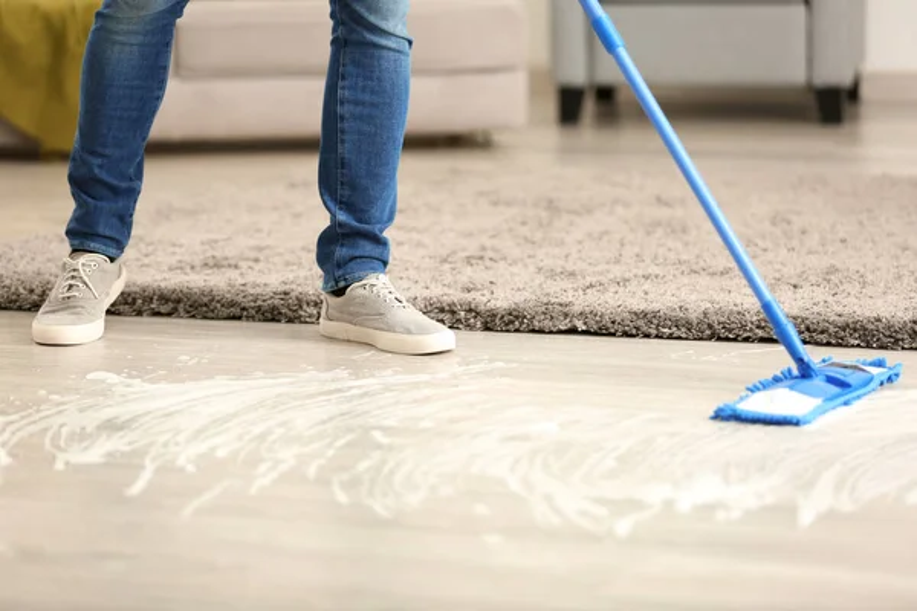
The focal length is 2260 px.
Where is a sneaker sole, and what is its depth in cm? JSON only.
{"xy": [390, 338], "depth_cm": 419.3}
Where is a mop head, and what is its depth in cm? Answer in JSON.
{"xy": [809, 393], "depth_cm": 375.5}
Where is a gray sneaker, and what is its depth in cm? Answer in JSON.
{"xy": [382, 320], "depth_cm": 421.6}
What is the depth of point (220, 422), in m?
3.758
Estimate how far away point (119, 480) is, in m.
3.491
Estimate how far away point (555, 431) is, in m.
3.685
